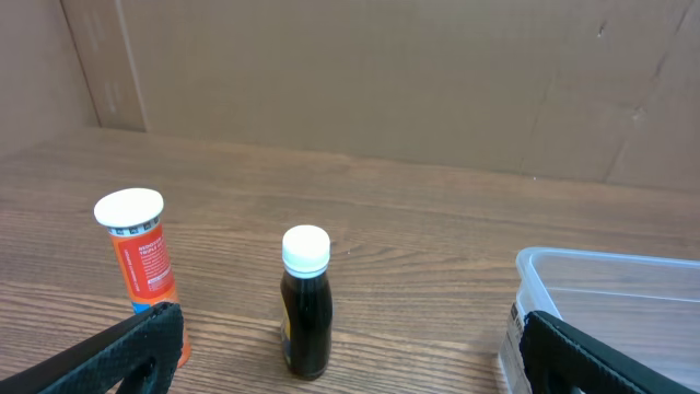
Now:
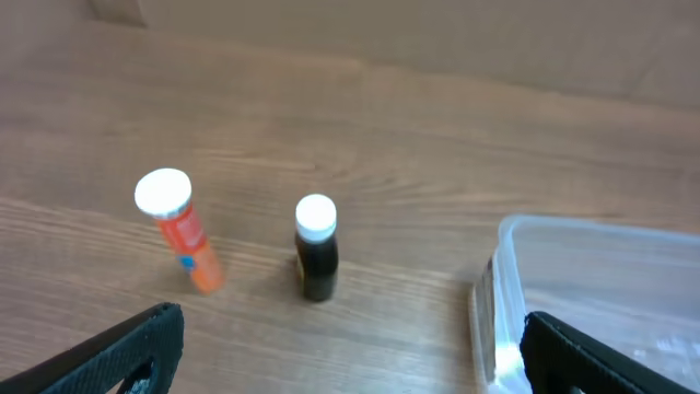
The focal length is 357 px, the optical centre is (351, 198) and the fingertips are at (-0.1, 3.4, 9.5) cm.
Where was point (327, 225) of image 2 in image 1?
[320, 257]
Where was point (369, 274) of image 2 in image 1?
[369, 346]
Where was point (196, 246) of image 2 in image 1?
[159, 290]
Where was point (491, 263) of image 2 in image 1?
[516, 307]
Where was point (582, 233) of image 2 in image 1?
[610, 265]
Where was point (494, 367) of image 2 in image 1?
out of view
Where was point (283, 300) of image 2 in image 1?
[263, 379]
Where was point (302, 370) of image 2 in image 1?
out of view
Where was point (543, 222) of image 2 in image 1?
[562, 254]
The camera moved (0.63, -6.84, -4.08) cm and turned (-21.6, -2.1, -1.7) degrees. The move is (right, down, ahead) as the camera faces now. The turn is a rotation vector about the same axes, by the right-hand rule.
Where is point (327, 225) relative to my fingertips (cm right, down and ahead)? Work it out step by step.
Same point in image 1: (320, 257)
Lens distortion: small
Without the rotation = (320, 257) rotated by (21.6, 2.1, 1.7) degrees = (333, 120)
Parallax in y = 120 - 225 = -105 px
Pixels from centre = 120 - 198 = -78 px
Depth = (focal length * move down - pixels from centre * move ahead) / parallax = (357 * (-6.84) - (-78) * (-4.08)) / (-105) = (-2441.88 - 318.24) / (-105) = -2760.12 / (-105) = 26.3 cm
Right of the camera = (x - centre x) * depth / focal length = (327 - 351) * 26.3 / 357 = -1.8 cm
Down from the camera = (y - centre y) * depth / focal length = (225 - 198) * 26.3 / 357 = 2.0 cm
Offset = (right, down, depth) - fingertips = (-1.8, 2.0, 26.3) - (-0.1, 3.4, 9.5) = (-1.7, -1.4, 16.8) cm
Between the fingers? no
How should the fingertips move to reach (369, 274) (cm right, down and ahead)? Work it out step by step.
Same point in image 1: (369, 346)
Lens distortion: small
Without the rotation = (369, 346) rotated by (21.6, 2.1, 1.7) degrees = (378, 204)
Parallax in y = 204 - 274 = -70 px
Pixels from centre = 204 - 198 = 6 px
Depth = (focal length * move down - pixels from centre * move ahead) / parallax = (357 * (-6.84) - 6 * (-4.08)) / (-70) = (-2441.88 - (-24.48)) / (-70) = -2417.4 / (-70) = 34.5 cm
Right of the camera = (x - centre x) * depth / focal length = (369 - 351) * 34.5 / 357 = 1.7 cm
Down from the camera = (y - centre y) * depth / focal length = (274 - 198) * 34.5 / 357 = 7.3 cm
Offset = (right, down, depth) - fingertips = (1.7, 7.3, 34.5) - (-0.1, 3.4, 9.5) = (1.8, 3.9, 25.0) cm
Between the fingers? no
